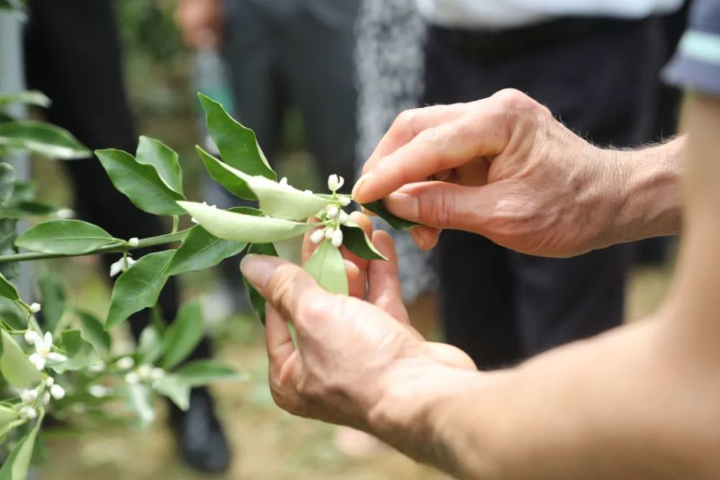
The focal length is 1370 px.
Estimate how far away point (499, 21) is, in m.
2.269
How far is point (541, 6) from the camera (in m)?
2.225
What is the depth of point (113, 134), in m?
2.467
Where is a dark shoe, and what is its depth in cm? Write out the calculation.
Pixel: (201, 435)
Endpoints: (191, 392), (213, 473)
Size in the image = √((213 - 191)² + (473 - 392)²) = 84 px
Actual size ≈ 17.0 cm
Depth = focal length × actual size / size in the image = 1370 × 17.0 / 84 = 277.3 cm
